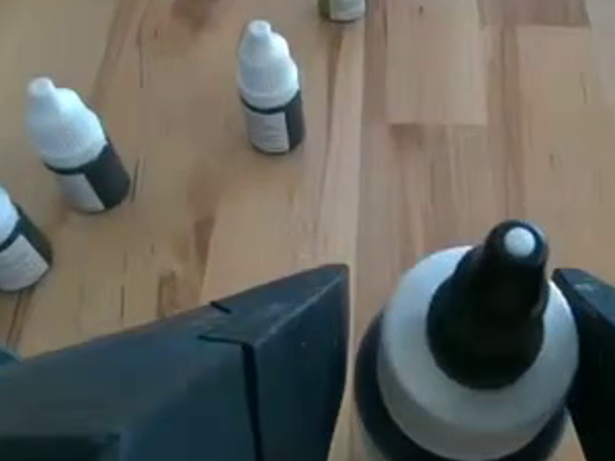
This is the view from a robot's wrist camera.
In the comparison between pixel column 587, row 144 and the dark bottle at column 470, row 353, the closer to the camera is the dark bottle at column 470, row 353.
In the comparison between pixel column 181, row 449 and pixel column 97, row 166, the closer to the camera is pixel column 181, row 449.
In the comparison between pixel column 58, row 68 and pixel column 443, row 406, the closer to the camera is pixel column 443, row 406.
In camera coordinates, pixel column 306, row 259 has a depth of 20.0 cm.
The range from the camera to pixel column 263, row 35 is 18.7 cm.
A straight line from the dark bottle at column 470, row 353 to pixel column 443, row 406 would be 0.9 cm long.
distance from pixel column 181, row 449 to pixel column 263, row 35 is roughly 15.6 cm
